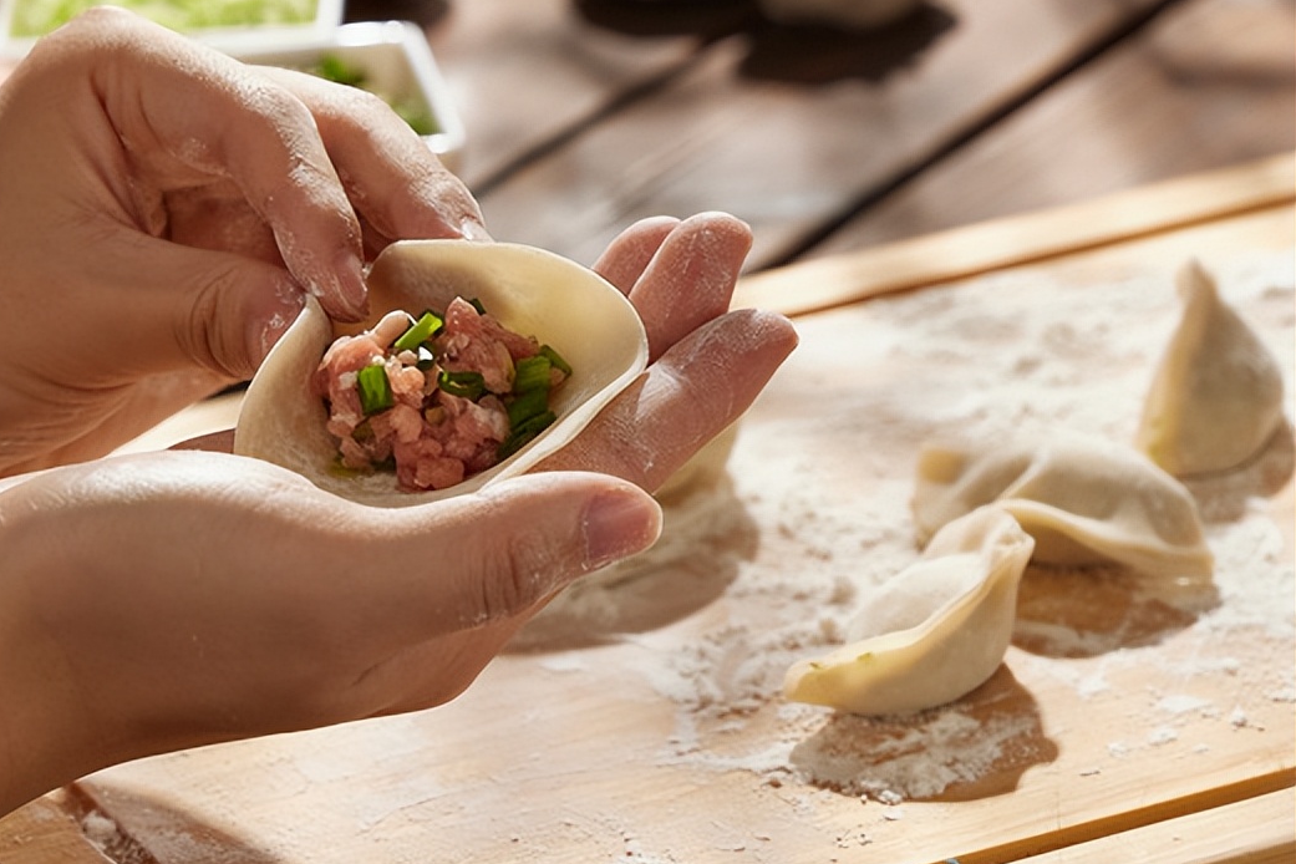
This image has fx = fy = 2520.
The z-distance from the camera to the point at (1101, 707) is 49.7cm.
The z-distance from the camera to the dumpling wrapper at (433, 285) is 48.9cm.
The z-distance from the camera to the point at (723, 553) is 55.0cm.
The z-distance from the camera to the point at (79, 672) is 43.5cm.
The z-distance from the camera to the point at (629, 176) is 72.9cm.
